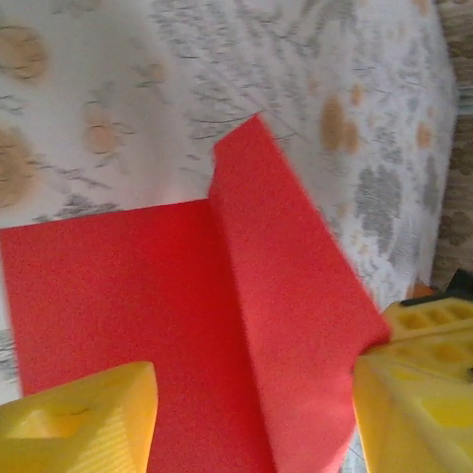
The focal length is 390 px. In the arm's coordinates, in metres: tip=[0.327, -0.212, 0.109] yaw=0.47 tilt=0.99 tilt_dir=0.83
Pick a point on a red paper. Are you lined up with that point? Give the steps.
Red paper: pixel (111, 290)
Spot straight below the gripper: (64, 310)
Gap right in the picture ~ 0.017 m
Gap up in the picture ~ 0.005 m
Picture right, in the arm's axes = (cos(yaw), sin(yaw)) = (cos(0.47), sin(0.47)) = (0.892, 0.453)
Picture up, in the arm's axes = (-sin(yaw), cos(yaw)) = (-0.453, 0.892)
Move = gap right * picture right + gap up * picture up = 0.017 * (0.892, 0.453) + 0.005 * (-0.453, 0.892) = (0.013, 0.012) m
New position = tip + move = (0.327, -0.212) + (0.013, 0.012) = (0.340, -0.200) m
Distance to move = sqrt(0.013**2 + 0.012**2) = 0.018 m
Lined up (within 0.02 m)? 0.018 < 0.02, so yes
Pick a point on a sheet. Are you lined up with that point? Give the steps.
Sheet: pixel (88, 107)
Spot straight below the gripper: (64, 310)
Gap right in the picture ~ 0.017 m
Gap up in the picture ~ 0.078 m
Picture right, in the arm's axes = (cos(yaw), sin(yaw)) = (cos(0.47), sin(0.47)) = (0.892, 0.453)
Picture up, in the arm's axes = (-sin(yaw), cos(yaw)) = (-0.453, 0.892)
Move = gap right * picture right + gap up * picture up = 0.017 * (0.892, 0.453) + 0.078 * (-0.453, 0.892) = (-0.020, 0.077) m
New position = tip + move = (0.327, -0.212) + (-0.020, 0.077) = (0.307, -0.135) m
Distance to move = sqrt((-0.020)**2 + 0.077**2) = 0.080 m
Lined up (within 0.02 m)? 0.080 >= 0.02, so no
